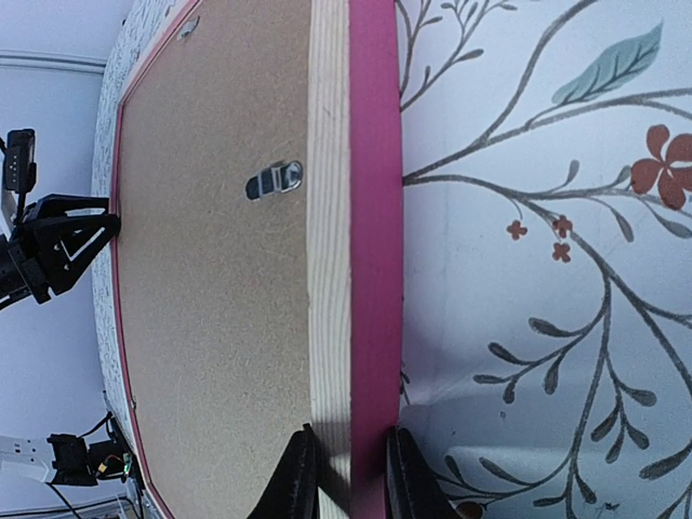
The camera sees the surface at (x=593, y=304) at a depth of 6.0 cm.
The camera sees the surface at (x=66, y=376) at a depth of 61.4 cm.
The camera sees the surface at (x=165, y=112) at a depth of 20.3 cm.
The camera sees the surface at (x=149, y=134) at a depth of 22.8 cm.
